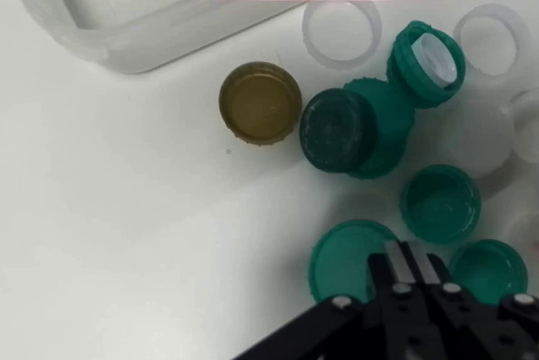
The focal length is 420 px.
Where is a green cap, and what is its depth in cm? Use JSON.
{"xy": [487, 265], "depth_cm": 22.1}
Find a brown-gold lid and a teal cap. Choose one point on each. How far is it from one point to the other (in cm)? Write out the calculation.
Brown-gold lid: pixel (258, 94), depth: about 21.2 cm
Teal cap: pixel (440, 196), depth: about 22.1 cm
Gap in the image plane: about 10.6 cm
Depth gap = 22.1 - 21.2 = 0.9 cm
Total distance = sqrt(gap in the image plane^2 + depth gap^2) = sqrt(10.6^2 + 0.9^2) = 10.6 cm
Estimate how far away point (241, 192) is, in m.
0.21
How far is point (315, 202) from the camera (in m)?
0.22
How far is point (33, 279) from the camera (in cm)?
20.2
